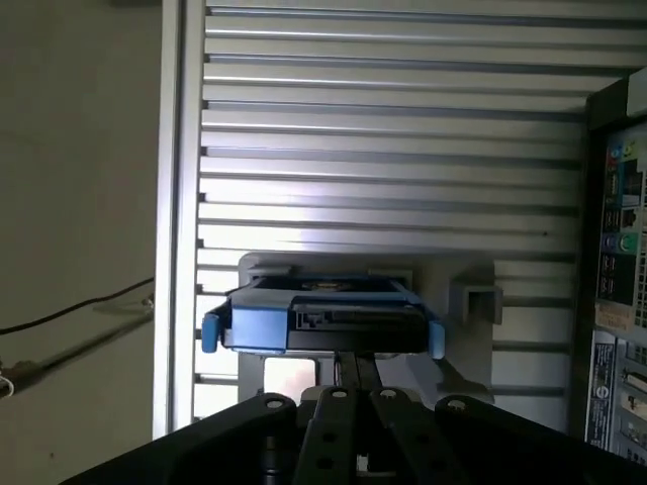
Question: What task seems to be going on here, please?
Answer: Handling a computer part, perhaps during disassembly

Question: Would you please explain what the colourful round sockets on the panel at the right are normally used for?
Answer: They are normally used for plugging in cables, such as those for audio devices or a keyboard and mouse.

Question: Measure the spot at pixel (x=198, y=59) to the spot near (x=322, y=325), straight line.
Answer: About 27.3 centimetres apart.

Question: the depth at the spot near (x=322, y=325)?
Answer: Around 18.9 centimetres.

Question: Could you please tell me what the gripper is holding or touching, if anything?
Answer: The gripper appears to be holding a blue and black device with a connector facing the camera.

